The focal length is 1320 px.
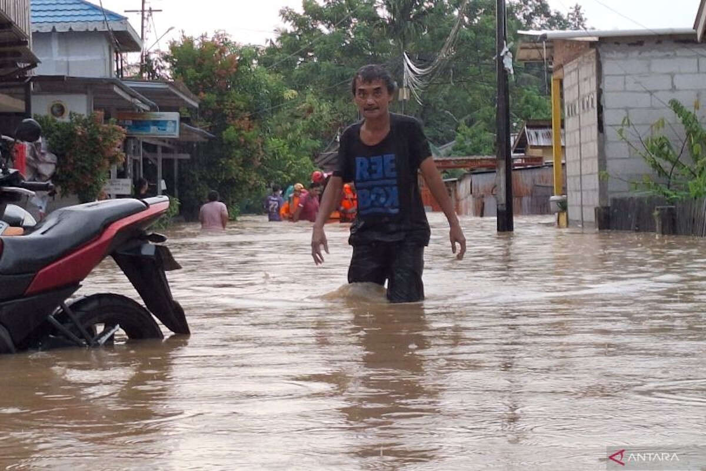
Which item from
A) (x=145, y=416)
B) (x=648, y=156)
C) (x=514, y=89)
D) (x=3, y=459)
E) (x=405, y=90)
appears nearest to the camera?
(x=3, y=459)

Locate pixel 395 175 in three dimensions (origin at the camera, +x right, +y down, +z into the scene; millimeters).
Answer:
(261, -370, 8203)

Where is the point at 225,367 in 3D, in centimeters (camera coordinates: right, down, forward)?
(-52, 53, 534)

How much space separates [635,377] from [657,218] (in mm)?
16195

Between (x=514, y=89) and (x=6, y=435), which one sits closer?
(x=6, y=435)

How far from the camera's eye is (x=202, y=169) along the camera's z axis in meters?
39.4

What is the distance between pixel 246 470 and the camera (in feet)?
11.0

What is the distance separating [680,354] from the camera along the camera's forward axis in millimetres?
5527

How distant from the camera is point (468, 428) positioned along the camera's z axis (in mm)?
3873

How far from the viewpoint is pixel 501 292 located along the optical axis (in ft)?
30.2

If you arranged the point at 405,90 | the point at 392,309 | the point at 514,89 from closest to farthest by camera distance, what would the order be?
the point at 392,309 < the point at 405,90 < the point at 514,89

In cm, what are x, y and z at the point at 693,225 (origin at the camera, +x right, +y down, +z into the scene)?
(501, -14, 1947)

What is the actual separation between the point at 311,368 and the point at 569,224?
22916 millimetres

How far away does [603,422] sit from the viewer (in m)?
3.92

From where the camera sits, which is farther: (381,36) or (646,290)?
(381,36)

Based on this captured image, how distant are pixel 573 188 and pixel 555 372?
73.4 feet

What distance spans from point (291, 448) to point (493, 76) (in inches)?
2368

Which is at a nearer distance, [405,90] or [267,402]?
[267,402]

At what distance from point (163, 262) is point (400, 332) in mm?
1255

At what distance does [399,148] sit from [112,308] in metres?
2.64

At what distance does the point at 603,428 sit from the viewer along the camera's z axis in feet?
12.5

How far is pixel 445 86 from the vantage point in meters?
63.3

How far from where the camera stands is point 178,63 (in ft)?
131
